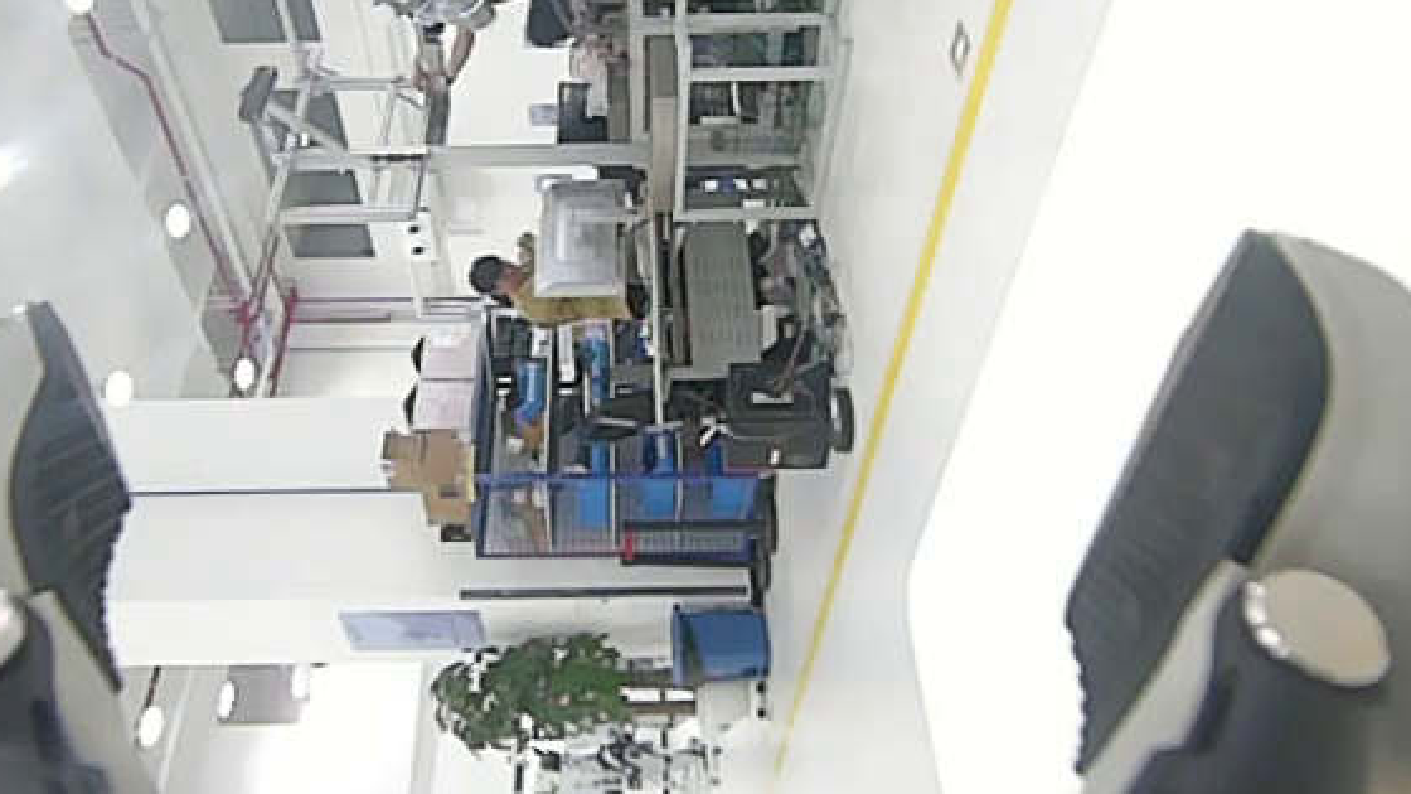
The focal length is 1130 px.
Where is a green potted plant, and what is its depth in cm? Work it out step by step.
Location: (527, 691)
Edges: (439, 712), (623, 669)
Span in pixels = √((623 − 439)² + (712 − 669)²) = 189 px
Real span ≈ 107.2 cm
Depth = focal length × real span ÷ span in pixels = 1130 × 107.2 ÷ 189 = 640.9 cm
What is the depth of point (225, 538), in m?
5.877
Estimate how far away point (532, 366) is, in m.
5.452
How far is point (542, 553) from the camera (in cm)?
568.3
